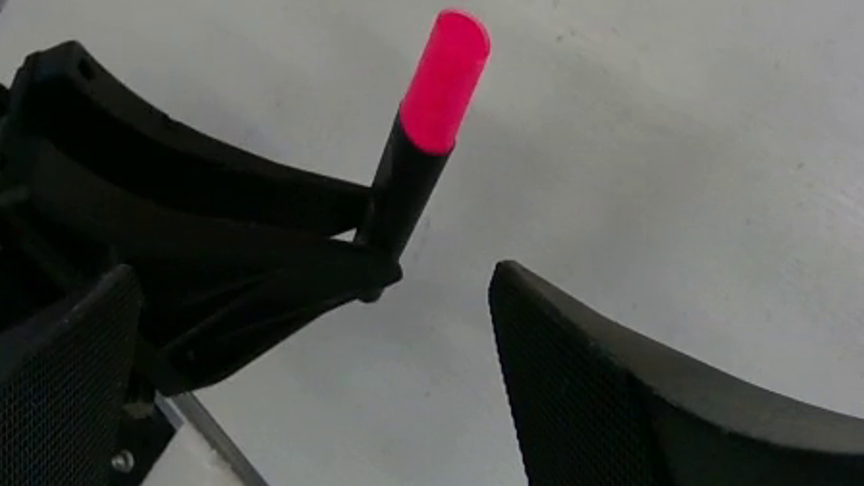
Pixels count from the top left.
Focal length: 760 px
Input: Is the pink highlighter inside 11 centimeters of the manipulator's finger tips? Reply YES or NO.
Output: YES.
